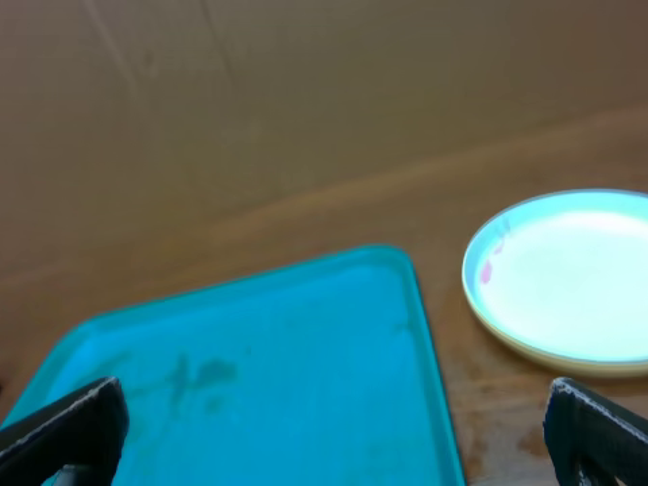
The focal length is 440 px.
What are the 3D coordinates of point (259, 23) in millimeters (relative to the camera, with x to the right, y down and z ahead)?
(-80, -274, 545)

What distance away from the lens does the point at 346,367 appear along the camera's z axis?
36.2cm

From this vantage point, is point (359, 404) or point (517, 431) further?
point (359, 404)

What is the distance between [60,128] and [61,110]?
0.030 m

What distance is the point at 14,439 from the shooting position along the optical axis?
6.6cm

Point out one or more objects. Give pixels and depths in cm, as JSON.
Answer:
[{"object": "cardboard wall", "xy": [311, 95], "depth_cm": 58.9}]

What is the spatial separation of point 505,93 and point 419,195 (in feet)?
0.605

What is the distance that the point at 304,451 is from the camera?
31.3cm

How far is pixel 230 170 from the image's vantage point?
0.660m

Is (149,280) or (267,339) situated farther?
(149,280)

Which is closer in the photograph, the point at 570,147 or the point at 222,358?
the point at 222,358

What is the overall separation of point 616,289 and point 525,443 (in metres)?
0.147

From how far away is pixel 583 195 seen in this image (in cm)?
39.2

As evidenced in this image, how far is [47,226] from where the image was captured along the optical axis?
73.8 centimetres

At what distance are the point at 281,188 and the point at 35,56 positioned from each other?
0.369 metres

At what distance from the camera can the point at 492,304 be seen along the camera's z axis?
1.164ft

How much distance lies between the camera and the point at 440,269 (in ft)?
1.392

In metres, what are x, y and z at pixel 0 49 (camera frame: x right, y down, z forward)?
(-0.428, -0.257, 0.583)
